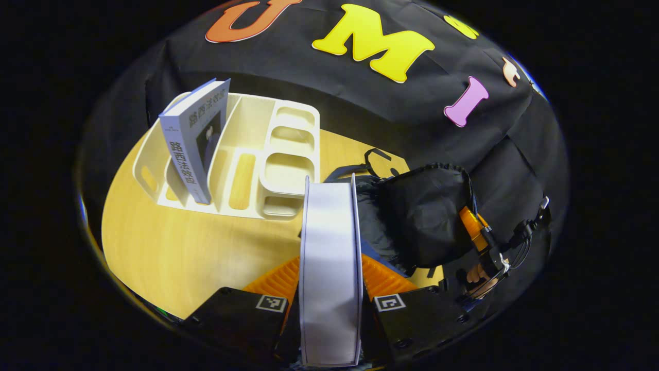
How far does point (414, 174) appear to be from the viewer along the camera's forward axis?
358mm

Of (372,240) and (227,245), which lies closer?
(227,245)

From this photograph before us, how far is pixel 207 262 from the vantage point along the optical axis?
216mm

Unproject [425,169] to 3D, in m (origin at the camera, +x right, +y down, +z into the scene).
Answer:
(0.228, -0.049, 0.336)

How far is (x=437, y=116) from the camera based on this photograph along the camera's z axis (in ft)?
1.616

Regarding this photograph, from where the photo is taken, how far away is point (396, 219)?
1.295 feet

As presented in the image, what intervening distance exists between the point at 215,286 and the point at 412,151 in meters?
0.916

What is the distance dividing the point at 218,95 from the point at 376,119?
54.6 centimetres

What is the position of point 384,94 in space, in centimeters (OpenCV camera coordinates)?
(19.8, -37.8, 46.6)

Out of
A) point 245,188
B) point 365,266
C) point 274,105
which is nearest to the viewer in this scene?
point 365,266

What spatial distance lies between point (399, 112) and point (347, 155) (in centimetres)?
28.7

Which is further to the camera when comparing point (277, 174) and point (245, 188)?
point (245, 188)

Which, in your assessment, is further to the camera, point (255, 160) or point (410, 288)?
point (255, 160)

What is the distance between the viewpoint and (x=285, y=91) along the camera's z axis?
0.445 m

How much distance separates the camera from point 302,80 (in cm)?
41.5

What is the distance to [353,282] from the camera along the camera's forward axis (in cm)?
9.1

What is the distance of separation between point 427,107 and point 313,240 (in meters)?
0.664

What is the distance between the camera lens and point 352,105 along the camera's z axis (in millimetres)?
512

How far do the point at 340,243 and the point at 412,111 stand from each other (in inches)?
24.86

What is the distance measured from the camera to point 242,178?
0.359 metres

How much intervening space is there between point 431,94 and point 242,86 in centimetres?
67.6

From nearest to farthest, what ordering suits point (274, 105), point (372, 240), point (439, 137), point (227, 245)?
point (227, 245), point (274, 105), point (372, 240), point (439, 137)

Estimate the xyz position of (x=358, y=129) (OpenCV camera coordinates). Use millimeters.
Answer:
(120, -272, 619)
